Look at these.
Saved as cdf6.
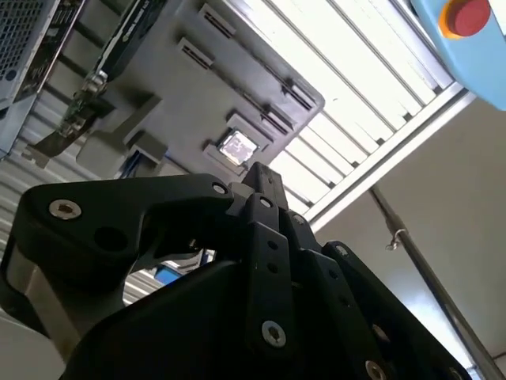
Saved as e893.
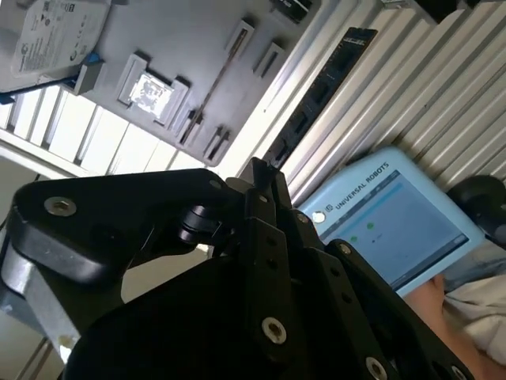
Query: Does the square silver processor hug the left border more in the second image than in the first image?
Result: Yes.
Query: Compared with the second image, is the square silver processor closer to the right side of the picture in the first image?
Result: Yes.
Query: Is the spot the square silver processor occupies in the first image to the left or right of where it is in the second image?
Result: Right.
